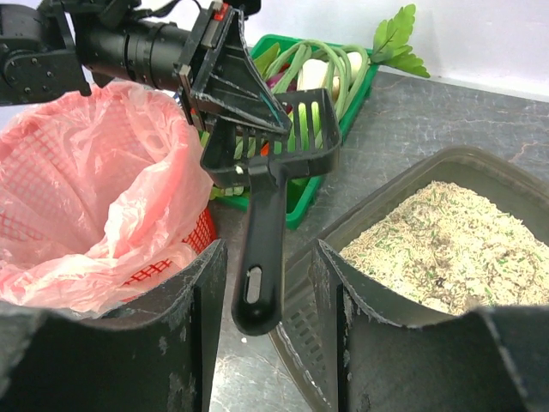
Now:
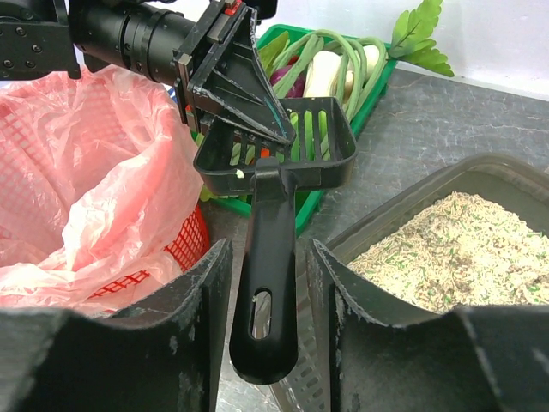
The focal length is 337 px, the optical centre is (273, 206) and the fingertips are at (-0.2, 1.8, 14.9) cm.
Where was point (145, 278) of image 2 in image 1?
[166, 267]
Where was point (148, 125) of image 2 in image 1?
[162, 135]
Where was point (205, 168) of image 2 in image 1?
[211, 166]
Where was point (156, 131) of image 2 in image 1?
[172, 140]
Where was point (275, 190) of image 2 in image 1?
[267, 183]
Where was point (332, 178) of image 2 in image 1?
[319, 168]
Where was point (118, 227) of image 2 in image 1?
[149, 221]
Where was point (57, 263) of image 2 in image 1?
[100, 253]
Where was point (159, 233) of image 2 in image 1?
[180, 225]
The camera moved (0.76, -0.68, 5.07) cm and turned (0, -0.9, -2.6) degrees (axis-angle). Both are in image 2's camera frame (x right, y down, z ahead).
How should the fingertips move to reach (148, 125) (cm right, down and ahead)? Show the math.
Match in image 1: (162, 135)
Lens distortion: small
With the camera's turn undone = (162, 135) rotated by (0, 0.9, 2.6) degrees = (171, 131)
Parallax in x = 171 − 148 = 23 px
Pixels from centre = 171 − 273 = -102 px
Depth = (focal length × move right − pixels from centre × move ahead) ÷ parallax = (337 × 0.76 − (-102) × 5.07) ÷ 23 = (256.12 − (-517.14)) ÷ 23 = 773.26 ÷ 23 = 33.6 cm
Right of the camera = (x − centre x) × depth ÷ focal length = (148 − 273) × 33.6 ÷ 337 = -12.5 cm
Down from the camera = (y − centre y) × depth ÷ focal length = (125 − 206) × 33.6 ÷ 337 = -8.1 cm
From the fingertips = (right, down, depth) − fingertips = (-12.5, -8.1, 33.6) − (-0.2, 1.8, 14.9) = (-12.3, -9.9, 18.7) cm
If I closed now, would that point be between the fingertips? no
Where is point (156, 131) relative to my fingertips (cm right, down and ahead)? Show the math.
Match in image 1: (172, 140)
Lens distortion: small
With the camera's turn undone = (172, 140) rotated by (0, 0.9, 2.6) degrees = (181, 136)
Parallax in x = 181 − 156 = 25 px
Pixels from centre = 181 − 273 = -92 px
Depth = (focal length × move right − pixels from centre × move ahead) ÷ parallax = (337 × 0.76 − (-92) × 5.07) ÷ 25 = (256.12 − (-466.44)) ÷ 25 = 722.56 ÷ 25 = 28.9 cm
Right of the camera = (x − centre x) × depth ÷ focal length = (156 − 273) × 28.9 ÷ 337 = -10.0 cm
Down from the camera = (y − centre y) × depth ÷ focal length = (131 − 206) × 28.9 ÷ 337 = -6.4 cm
From the fingertips = (right, down, depth) − fingertips = (-10.0, -6.4, 28.9) − (-0.2, 1.8, 14.9) = (-9.8, -8.2, 14.0) cm
If I closed now, would that point be between the fingertips? no
